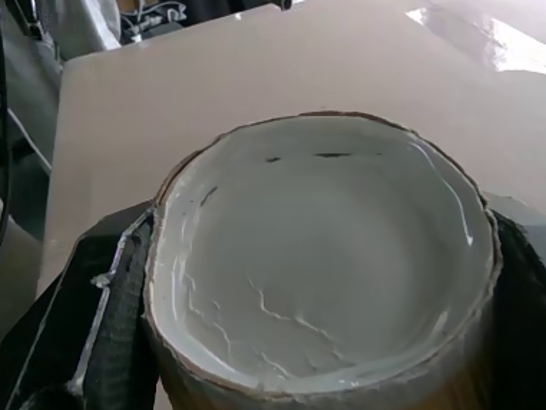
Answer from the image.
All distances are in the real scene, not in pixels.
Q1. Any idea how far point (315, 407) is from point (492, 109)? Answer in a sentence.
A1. The segment joining point (315, 407) and point (492, 109) has a length of 37.6cm.

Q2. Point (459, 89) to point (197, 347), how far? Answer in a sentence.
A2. The segment joining point (459, 89) and point (197, 347) has a length of 39.8cm.

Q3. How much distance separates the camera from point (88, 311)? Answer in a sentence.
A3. Seen from the camera, point (88, 311) lies at a depth of 6.6cm.

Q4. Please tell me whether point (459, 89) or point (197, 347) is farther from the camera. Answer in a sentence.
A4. For point (459, 89) versus point (197, 347), the deeper object is point (459, 89).

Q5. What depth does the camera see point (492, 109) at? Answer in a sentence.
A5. From the lens, point (492, 109) is about 39.9cm away.

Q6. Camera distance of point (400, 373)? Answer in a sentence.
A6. The distance from the camera to point (400, 373) is 6.7cm.

